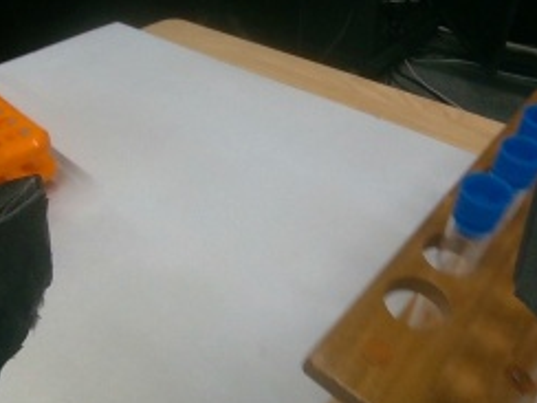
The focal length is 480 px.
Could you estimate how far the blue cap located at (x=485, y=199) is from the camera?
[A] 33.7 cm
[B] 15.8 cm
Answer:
[B] 15.8 cm
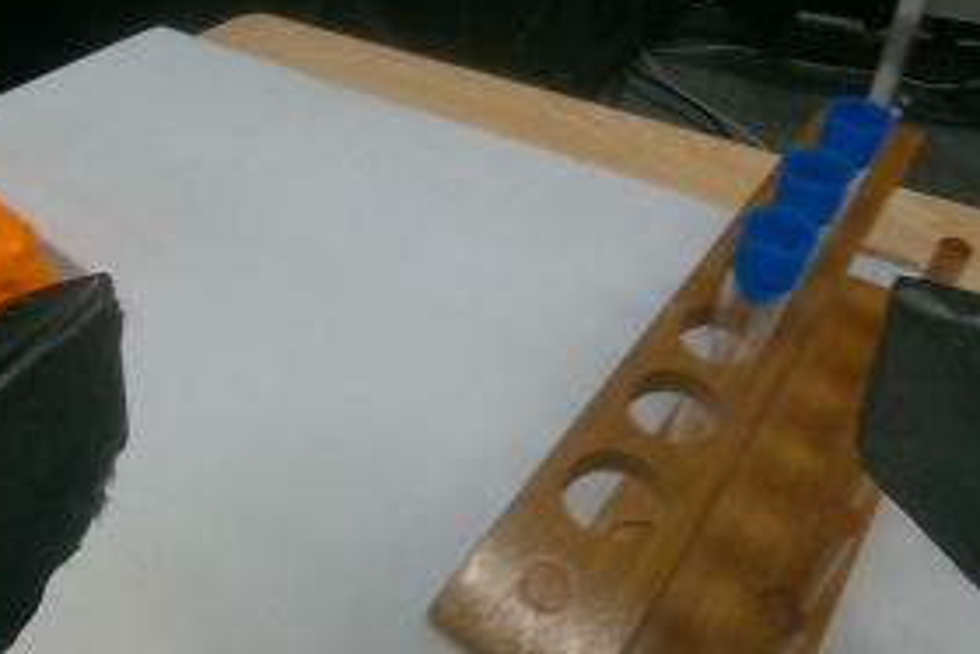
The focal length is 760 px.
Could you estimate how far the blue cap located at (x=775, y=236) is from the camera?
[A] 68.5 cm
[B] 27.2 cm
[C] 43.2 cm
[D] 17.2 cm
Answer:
[D] 17.2 cm
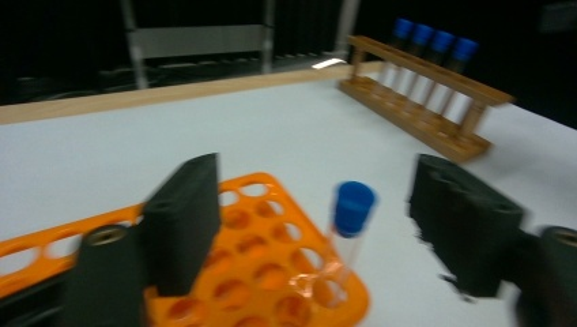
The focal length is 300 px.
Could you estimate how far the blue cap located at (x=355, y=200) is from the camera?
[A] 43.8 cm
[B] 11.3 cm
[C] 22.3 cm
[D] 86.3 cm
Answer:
[B] 11.3 cm
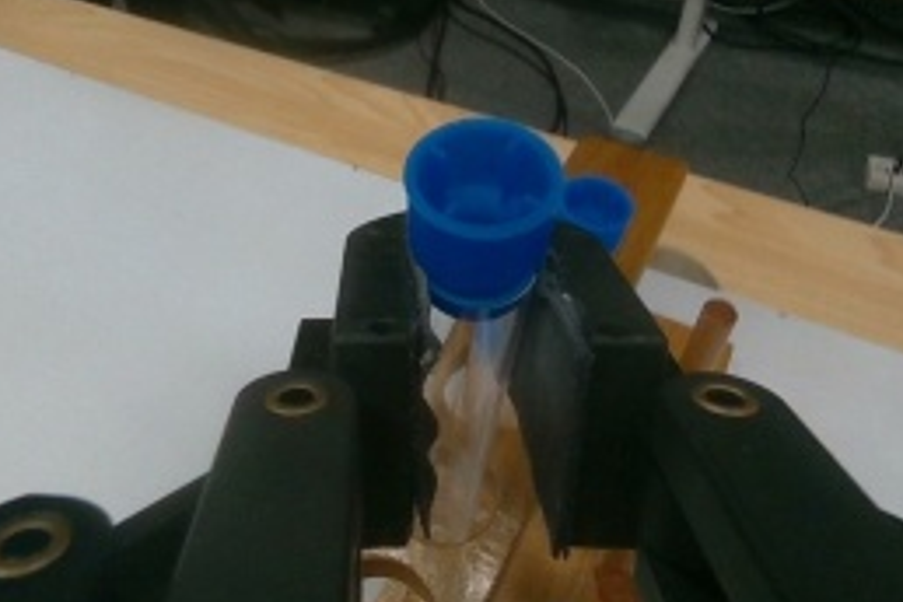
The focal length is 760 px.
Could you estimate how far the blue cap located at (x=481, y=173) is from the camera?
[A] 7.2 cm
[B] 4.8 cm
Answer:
[A] 7.2 cm
